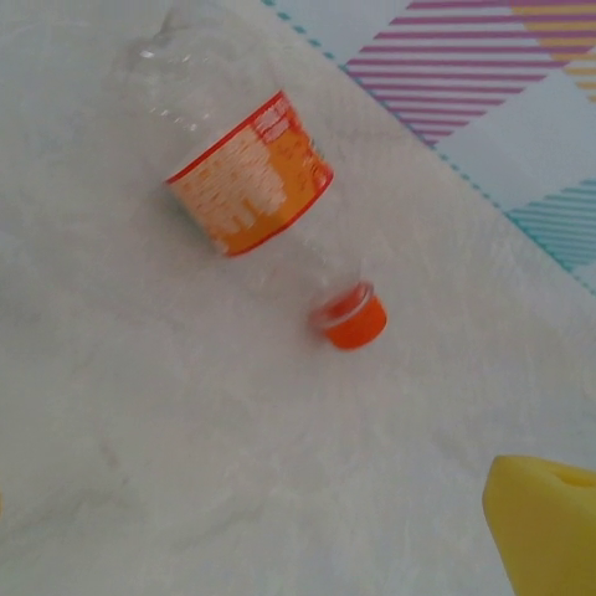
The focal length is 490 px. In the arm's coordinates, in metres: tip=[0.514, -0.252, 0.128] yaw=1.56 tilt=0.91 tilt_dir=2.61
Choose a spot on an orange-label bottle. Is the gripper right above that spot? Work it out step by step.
Orange-label bottle: pixel (263, 174)
Spot straight below the gripper: (86, 469)
Offset right in the picture ≈ 0.039 m
Offset up in the picture ≈ 0.102 m
Picture right, in the arm's axes = (cos(yaw), sin(yaw)) = (cos(1.56), sin(1.56)) = (0.011, 1.000)
Picture up, in the arm's axes = (-sin(yaw), cos(yaw)) = (-1.000, 0.011)
Move = offset right · picture right + offset up · picture up = 0.039 · (0.011, 1.000) + 0.102 · (-1.000, 0.011) = (-0.102, 0.040) m
New position = tip + move = (0.514, -0.252) + (-0.102, 0.040) = (0.412, -0.212) m
Length of the move = √((-0.102)² + 0.040²) = 0.110 m
Lined up (within 0.02 m)? 0.110 ≥ 0.02, so no
